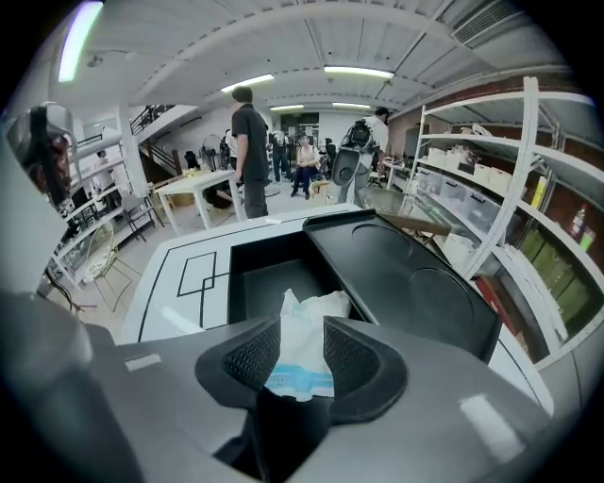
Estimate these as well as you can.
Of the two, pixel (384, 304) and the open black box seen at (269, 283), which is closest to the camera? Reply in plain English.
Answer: Measured from the camera, the closer of pixel (384, 304) and the open black box seen at (269, 283) is pixel (384, 304).
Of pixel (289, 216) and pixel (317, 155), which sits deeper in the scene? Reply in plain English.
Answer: Checking pixel (289, 216) against pixel (317, 155), the farther from the camera turns out to be pixel (317, 155).
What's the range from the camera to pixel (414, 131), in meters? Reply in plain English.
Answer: The distance between the lens and pixel (414, 131) is 2.19 metres.
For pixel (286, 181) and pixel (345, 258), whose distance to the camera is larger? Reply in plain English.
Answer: Depth comparison of pixel (286, 181) and pixel (345, 258): the farther is pixel (286, 181).
